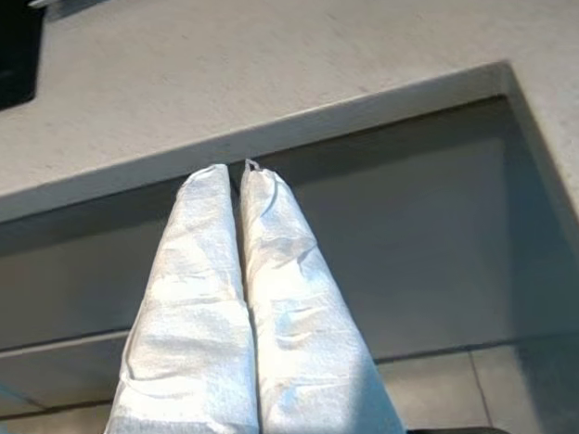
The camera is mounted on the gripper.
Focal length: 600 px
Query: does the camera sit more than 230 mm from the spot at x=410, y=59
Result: yes
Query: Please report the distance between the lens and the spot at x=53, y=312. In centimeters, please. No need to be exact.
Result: 72 cm
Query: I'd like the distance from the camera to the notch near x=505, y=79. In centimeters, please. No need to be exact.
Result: 46 cm
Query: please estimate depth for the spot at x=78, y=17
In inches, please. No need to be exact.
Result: 23 in
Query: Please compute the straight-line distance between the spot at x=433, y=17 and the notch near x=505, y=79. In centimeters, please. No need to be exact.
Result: 7 cm
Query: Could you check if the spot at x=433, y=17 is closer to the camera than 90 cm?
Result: yes
